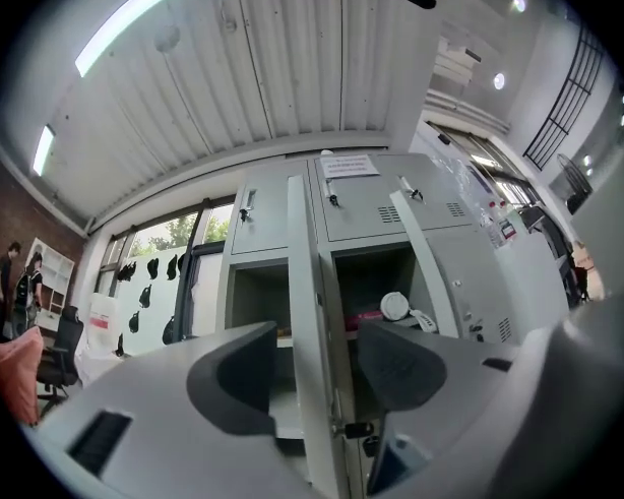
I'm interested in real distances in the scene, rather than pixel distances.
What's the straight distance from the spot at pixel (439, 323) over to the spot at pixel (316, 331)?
The Euclidean distance from the spot at pixel (439, 323) to the spot at pixel (316, 331) measures 150 mm.

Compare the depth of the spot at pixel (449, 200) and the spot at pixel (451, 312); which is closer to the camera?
Depth-wise, of the spot at pixel (449, 200) and the spot at pixel (451, 312), the nearer is the spot at pixel (451, 312).

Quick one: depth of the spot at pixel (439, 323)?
From the look of it, the spot at pixel (439, 323) is 136 mm from the camera.

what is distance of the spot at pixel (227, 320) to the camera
The range from the camera to the spot at pixel (227, 320) is 354 mm.

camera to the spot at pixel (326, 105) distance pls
Seen from the camera, the spot at pixel (326, 105) lies at a depth of 1158 mm.

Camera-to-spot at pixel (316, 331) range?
The estimated depth of the spot at pixel (316, 331) from the camera is 105 mm.

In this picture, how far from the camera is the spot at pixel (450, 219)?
The image puts the spot at pixel (450, 219) at a depth of 417 mm.

